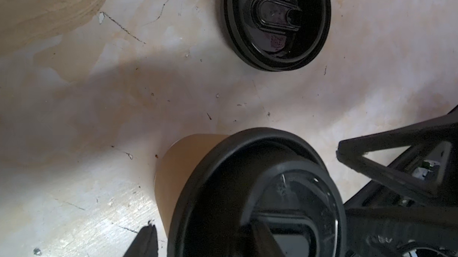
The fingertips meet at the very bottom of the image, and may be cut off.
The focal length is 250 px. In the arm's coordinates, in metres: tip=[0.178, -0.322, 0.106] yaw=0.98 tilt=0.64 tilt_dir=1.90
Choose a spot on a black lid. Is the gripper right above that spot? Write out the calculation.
Black lid: pixel (207, 195)
Spot straight below the gripper: (200, 241)
Offset right in the image ~ 0.006 m
Offset up in the image ~ 0.015 m
Image right, in the arm's axes = (cos(yaw), sin(yaw)) = (cos(0.98), sin(0.98)) = (0.557, 0.830)
Image up, in the arm's axes = (-sin(yaw), cos(yaw)) = (-0.830, 0.557)
Move = offset right * image right + offset up * image up = 0.006 * (0.557, 0.830) + 0.015 * (-0.830, 0.557) = (-0.009, 0.013) m
Target = tip + move = (0.178, -0.322) + (-0.009, 0.013) = (0.169, -0.309) m
Distance to move = sqrt((-0.009)**2 + 0.013**2) = 0.016 m
Lined up (within 0.02 m)? 0.016 < 0.02, so yes
